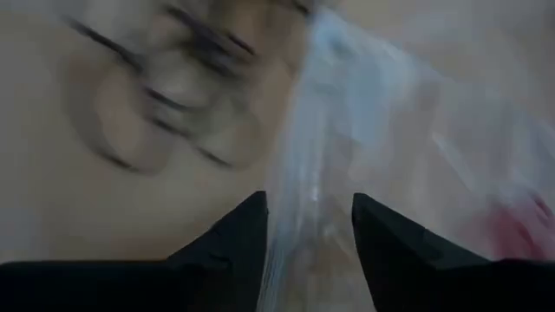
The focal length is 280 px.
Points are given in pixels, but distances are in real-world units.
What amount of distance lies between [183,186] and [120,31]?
76mm

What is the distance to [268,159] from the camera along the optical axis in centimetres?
12.4

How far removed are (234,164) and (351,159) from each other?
0.178 ft

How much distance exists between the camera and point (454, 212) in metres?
0.14

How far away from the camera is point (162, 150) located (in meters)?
0.12

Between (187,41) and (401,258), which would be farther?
(187,41)

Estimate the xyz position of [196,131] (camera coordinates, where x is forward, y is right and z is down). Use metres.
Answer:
(0.121, -0.036, -0.011)

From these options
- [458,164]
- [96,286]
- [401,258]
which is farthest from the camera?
[458,164]

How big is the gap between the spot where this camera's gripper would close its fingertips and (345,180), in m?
0.03

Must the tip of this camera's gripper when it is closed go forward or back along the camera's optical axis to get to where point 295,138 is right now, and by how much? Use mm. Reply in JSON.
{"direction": "forward", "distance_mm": 20}

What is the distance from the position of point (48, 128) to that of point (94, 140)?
1.8 centimetres

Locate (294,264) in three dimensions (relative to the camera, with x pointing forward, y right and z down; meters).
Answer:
(0.116, 0.006, 0.044)

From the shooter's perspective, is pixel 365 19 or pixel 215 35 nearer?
pixel 215 35

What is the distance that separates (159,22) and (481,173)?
0.18 metres

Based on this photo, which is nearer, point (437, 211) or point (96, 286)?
point (96, 286)

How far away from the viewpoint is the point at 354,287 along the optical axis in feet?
0.39

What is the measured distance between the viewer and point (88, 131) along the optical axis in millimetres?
112

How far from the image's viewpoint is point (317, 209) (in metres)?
0.12

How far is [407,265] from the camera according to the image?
0.07 m

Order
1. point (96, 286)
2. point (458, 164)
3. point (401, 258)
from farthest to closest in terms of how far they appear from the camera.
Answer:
1. point (458, 164)
2. point (401, 258)
3. point (96, 286)

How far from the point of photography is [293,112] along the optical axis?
0.433 feet

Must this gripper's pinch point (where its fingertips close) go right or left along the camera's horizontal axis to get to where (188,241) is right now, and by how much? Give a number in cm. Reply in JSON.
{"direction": "left", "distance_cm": 4.7}

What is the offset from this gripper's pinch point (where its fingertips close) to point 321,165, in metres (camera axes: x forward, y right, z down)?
(0.019, 0.008, -0.015)

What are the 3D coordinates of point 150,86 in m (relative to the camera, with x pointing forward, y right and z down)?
(0.121, -0.056, -0.031)

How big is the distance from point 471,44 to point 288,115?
12.5cm

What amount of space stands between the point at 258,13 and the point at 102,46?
0.07m

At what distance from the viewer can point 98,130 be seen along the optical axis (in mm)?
113
